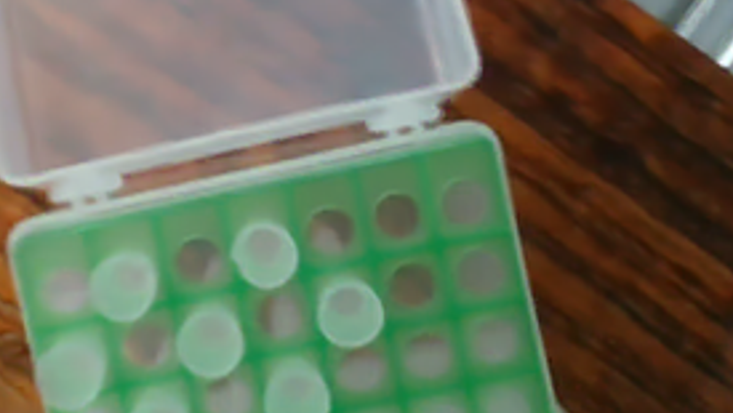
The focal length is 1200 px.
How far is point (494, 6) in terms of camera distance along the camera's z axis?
1.412 feet

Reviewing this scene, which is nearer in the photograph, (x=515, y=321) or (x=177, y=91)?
(x=515, y=321)

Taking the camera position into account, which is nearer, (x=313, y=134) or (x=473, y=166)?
(x=473, y=166)

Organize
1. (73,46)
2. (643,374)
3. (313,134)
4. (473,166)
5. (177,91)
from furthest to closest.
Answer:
(643,374), (177,91), (73,46), (313,134), (473,166)

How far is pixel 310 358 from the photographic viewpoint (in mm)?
296

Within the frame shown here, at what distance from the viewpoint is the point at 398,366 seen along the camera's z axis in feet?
0.986

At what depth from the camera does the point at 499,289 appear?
0.993 feet

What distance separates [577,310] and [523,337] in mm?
146

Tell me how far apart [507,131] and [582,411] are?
105mm

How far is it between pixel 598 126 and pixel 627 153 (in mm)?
14

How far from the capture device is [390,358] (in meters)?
0.300

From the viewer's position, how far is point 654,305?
0.447m

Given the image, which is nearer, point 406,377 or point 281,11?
point 406,377

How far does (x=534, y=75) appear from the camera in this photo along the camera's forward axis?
43.4 centimetres

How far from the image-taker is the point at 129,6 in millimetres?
393

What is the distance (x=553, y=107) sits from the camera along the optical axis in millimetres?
436

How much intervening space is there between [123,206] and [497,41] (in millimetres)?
183

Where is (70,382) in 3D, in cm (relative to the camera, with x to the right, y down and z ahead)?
(-7.0, 4.2, 28.3)

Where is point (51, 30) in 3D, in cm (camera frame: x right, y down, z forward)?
(-10.0, -5.6, 37.4)

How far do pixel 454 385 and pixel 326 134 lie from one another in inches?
2.87

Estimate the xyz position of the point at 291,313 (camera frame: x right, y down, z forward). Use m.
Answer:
(-0.018, 0.026, 0.295)

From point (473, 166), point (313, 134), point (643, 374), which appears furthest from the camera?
point (643, 374)

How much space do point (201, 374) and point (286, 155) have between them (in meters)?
0.065
